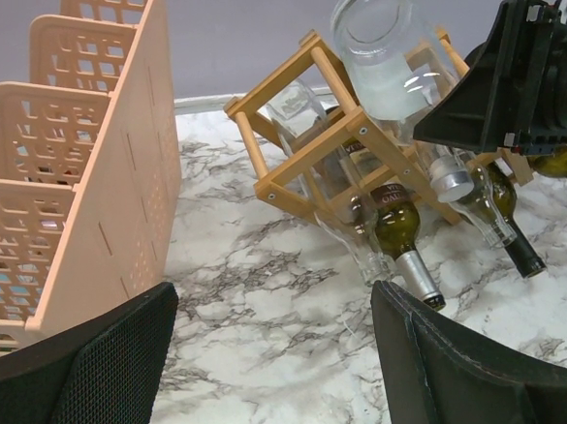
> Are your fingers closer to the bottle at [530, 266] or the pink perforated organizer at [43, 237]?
The answer is the pink perforated organizer.
